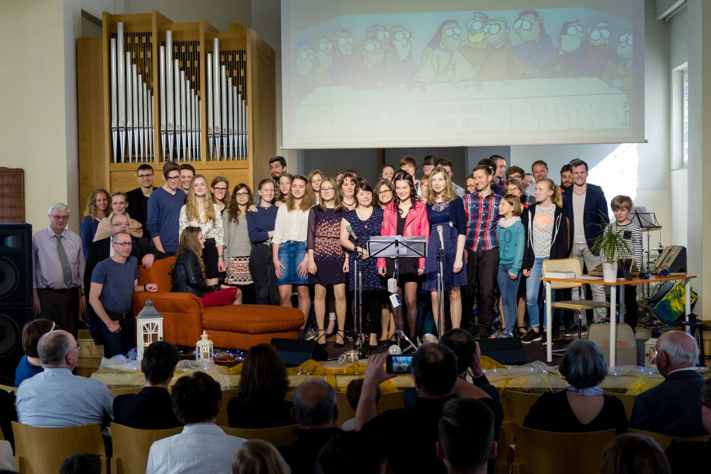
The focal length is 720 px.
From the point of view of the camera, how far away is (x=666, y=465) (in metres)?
1.85

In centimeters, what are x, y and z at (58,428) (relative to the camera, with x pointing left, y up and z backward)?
(116, -75, -280)

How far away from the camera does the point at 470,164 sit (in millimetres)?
11547

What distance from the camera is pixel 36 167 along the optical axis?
8.40 metres

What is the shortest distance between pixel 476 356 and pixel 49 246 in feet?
13.0

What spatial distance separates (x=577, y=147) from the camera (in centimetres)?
1155

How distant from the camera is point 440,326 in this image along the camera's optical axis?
5707 mm

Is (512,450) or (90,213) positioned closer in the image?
(512,450)

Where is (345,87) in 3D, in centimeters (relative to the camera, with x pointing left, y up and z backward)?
(12, 173, -832)

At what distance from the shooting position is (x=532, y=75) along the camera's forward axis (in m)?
7.95

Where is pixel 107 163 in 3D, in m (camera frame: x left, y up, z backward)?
(2.96, 0.88, -8.57)

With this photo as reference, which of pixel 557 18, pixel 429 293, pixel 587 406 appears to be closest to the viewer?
pixel 587 406

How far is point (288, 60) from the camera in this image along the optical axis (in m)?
8.46

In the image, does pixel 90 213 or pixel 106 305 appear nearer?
pixel 106 305

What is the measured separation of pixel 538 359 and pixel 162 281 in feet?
10.5

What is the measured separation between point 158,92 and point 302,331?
387cm

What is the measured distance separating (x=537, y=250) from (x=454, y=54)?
272 cm

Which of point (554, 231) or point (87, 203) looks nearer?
point (554, 231)

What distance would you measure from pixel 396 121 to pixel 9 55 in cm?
457

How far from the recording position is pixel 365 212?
243 inches

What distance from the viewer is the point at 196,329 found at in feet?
19.1

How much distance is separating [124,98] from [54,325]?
17.5ft

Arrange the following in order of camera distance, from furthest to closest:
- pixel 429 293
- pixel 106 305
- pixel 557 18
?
pixel 557 18 → pixel 429 293 → pixel 106 305
